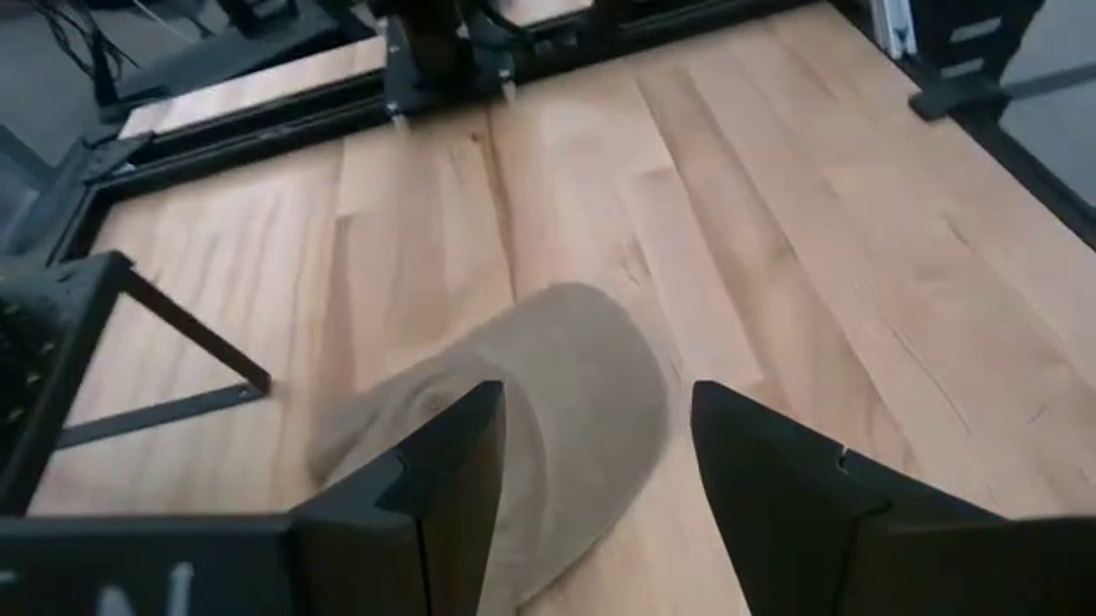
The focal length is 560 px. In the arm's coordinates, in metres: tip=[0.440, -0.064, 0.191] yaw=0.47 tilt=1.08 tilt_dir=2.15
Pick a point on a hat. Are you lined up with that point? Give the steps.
Hat: pixel (548, 402)
Where the gripper would land if lowered straight down: below the image
Error right in the image: about -0.041 m
Error up in the image: about 0.090 m
Image right, in the arm's axes = (cos(yaw), sin(yaw)) = (cos(0.47), sin(0.47)) = (0.892, 0.453)
Image up, in the arm's axes = (-sin(yaw), cos(yaw)) = (-0.453, 0.892)
Move = error right * image right + error up * image up = -0.041 * (0.892, 0.453) + 0.090 * (-0.453, 0.892) = (-0.077, 0.062) m
New position = tip + move = (0.440, -0.064) + (-0.077, 0.062) = (0.363, -0.002) m
Length of the move = sqrt((-0.077)^2 + 0.062^2) = 0.099 m
Lined up (within 0.02 m)? 0.099 >= 0.02, so no
